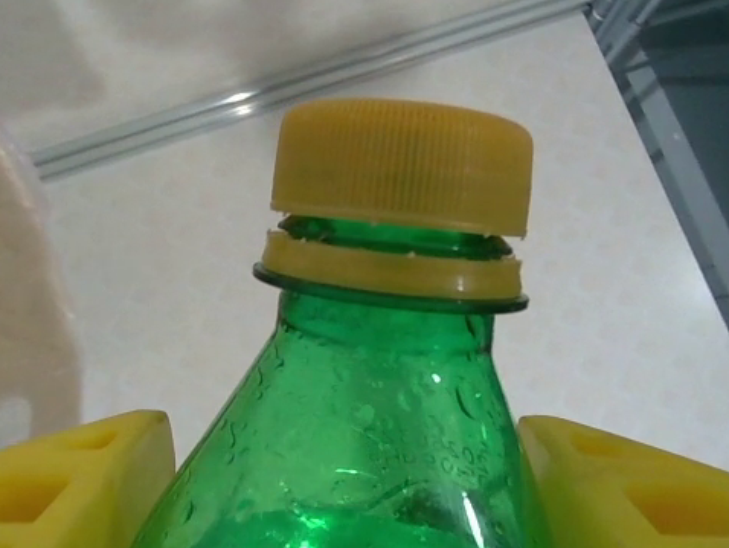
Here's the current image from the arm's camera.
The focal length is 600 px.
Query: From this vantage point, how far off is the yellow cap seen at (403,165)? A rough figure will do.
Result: 7 centimeters.
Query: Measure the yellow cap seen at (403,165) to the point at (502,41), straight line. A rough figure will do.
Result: 84 centimeters.
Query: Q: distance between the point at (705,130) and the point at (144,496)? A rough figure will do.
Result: 328 centimeters.
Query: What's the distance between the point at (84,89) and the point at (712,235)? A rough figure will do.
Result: 288 centimeters.
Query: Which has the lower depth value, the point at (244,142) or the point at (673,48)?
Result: The point at (244,142).
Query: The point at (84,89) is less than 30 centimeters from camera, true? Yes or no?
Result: No.
